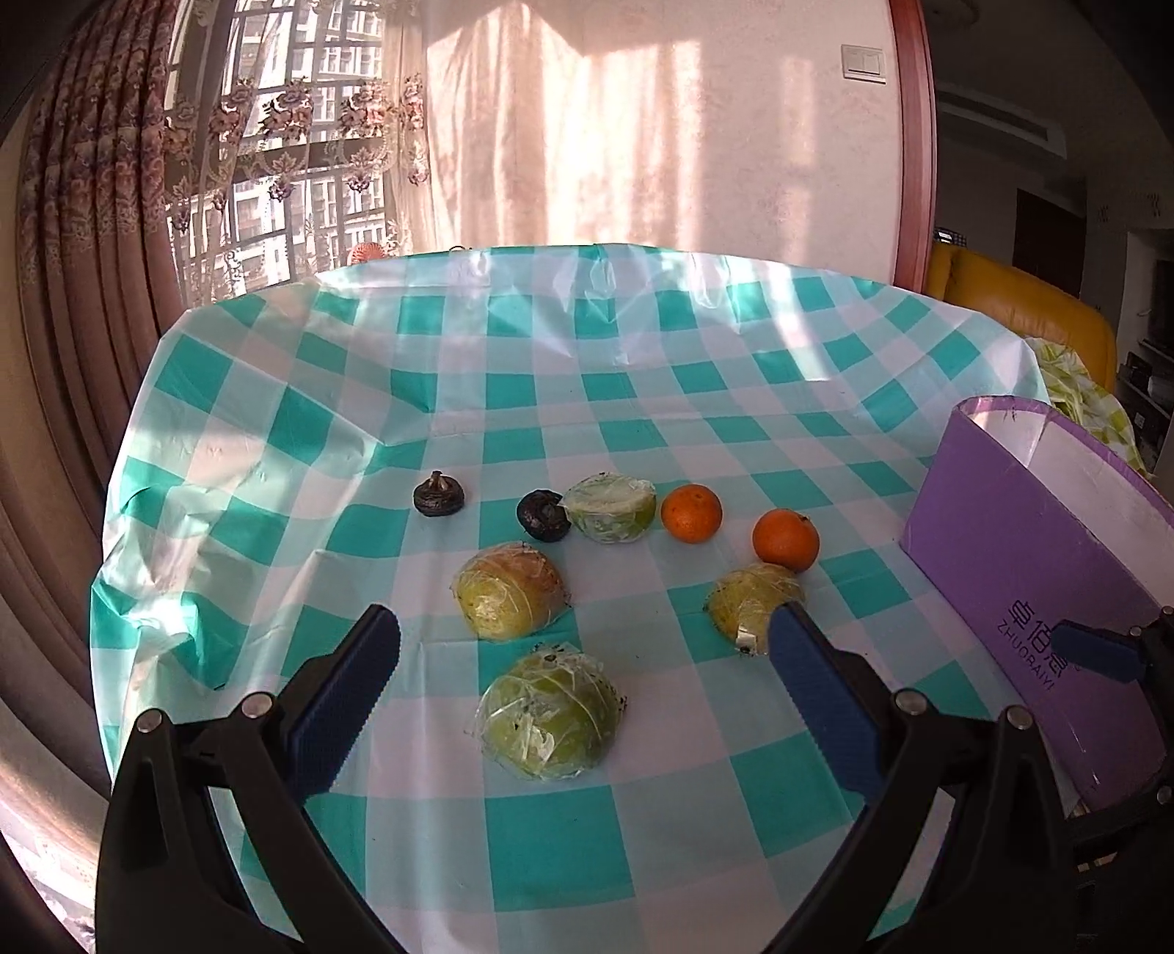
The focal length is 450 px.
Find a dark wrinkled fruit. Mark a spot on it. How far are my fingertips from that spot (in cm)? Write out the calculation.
Where the fingertips would meet: pixel (584, 600), depth ≈ 13.1 cm
Dark wrinkled fruit: pixel (540, 514), depth ≈ 29.5 cm
Forward = object depth - fingertip depth = 29.5 - 13.1 = 16.4 cm
Right of the fingertips ≈ -2.9 cm
Down from the fingertips ≈ -1.4 cm
Distance = sqrt(forward^2 + right^2 + down^2) = sqrt(16.4^2 + (-2.9)^2 + (-1.4)^2) = 16.7 cm
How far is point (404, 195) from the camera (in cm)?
102.6
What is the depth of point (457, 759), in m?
0.177
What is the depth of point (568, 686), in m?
0.176
